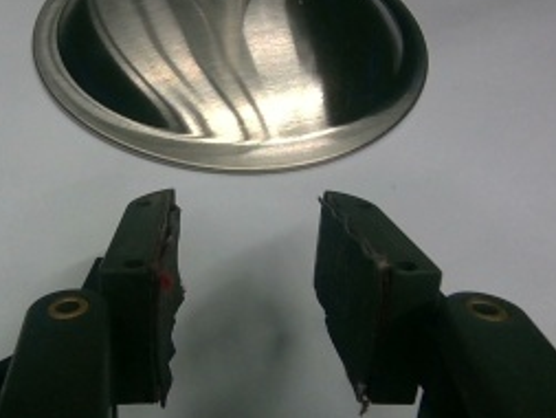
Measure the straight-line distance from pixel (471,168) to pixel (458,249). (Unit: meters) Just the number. 0.032
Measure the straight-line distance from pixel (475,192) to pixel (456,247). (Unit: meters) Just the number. 0.023
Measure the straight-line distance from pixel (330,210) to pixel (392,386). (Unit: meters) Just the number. 0.031
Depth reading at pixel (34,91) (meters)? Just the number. 0.152
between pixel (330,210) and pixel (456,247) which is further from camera pixel (456,247)
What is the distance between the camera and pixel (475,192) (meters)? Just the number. 0.154
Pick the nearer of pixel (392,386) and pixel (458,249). pixel (392,386)
